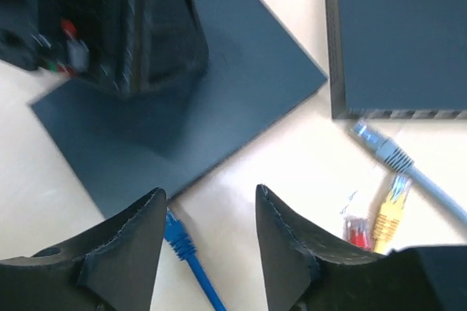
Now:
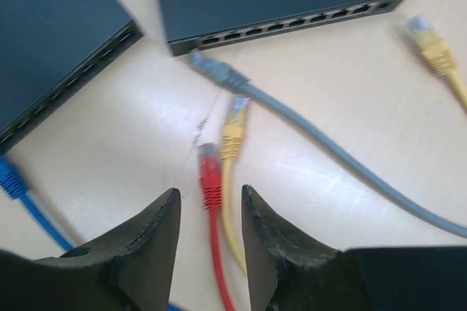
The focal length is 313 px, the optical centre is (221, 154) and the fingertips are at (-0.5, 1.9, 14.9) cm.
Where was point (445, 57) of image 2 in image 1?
out of view
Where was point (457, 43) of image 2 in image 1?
out of view
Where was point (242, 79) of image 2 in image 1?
[407, 160]
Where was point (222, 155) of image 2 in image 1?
[375, 234]
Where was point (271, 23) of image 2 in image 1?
[450, 109]
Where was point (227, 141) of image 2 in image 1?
[383, 221]
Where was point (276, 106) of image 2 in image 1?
[437, 195]
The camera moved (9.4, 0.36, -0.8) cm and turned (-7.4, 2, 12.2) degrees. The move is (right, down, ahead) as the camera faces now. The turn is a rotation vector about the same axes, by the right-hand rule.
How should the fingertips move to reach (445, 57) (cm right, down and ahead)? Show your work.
Match in image 1: out of view, so can't triangulate
Estimated depth ≈ 20.6 cm
Right of the camera ≈ 15.0 cm
Down from the camera ≈ -6.5 cm
From the fingertips = (right, down, depth) - fingertips = (15.0, -6.5, 20.6) - (-0.5, 1.9, 14.9) = (15.5, -8.4, 5.7) cm
Between the fingers? no
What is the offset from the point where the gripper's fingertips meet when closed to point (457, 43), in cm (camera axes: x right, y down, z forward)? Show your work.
Match in image 1: out of view, so can't triangulate
Estimated depth ≈ 21.8 cm
Right of the camera ≈ 16.8 cm
Down from the camera ≈ -7.8 cm
From the fingertips = (right, down, depth) - fingertips = (16.8, -7.8, 21.8) - (-0.5, 1.9, 14.9) = (17.3, -9.7, 6.9) cm
Between the fingers? no
